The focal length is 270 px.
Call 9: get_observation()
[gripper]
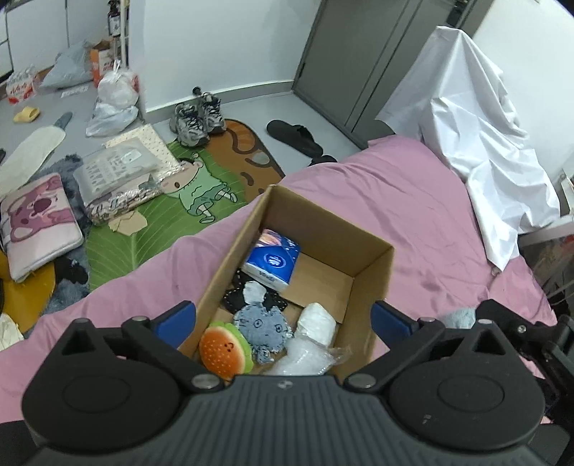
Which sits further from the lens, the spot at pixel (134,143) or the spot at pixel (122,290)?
spot at pixel (134,143)

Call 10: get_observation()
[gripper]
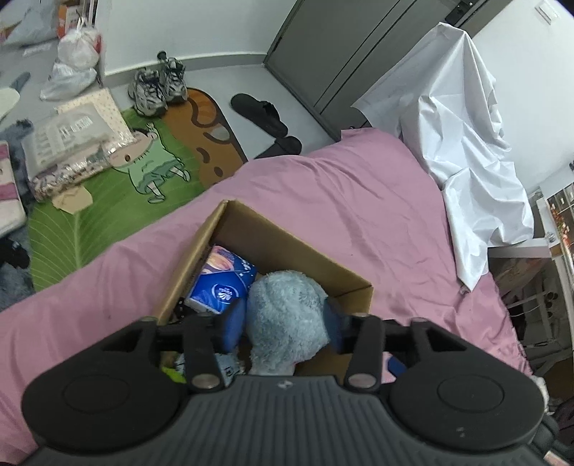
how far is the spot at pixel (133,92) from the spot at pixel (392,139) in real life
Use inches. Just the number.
35.0

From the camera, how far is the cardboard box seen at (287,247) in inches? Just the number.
8.7

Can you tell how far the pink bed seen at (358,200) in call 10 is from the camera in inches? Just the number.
15.7

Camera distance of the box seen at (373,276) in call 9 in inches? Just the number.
11.0

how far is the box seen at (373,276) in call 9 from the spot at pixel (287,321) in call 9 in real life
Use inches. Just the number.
4.2

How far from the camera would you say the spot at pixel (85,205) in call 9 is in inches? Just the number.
26.5

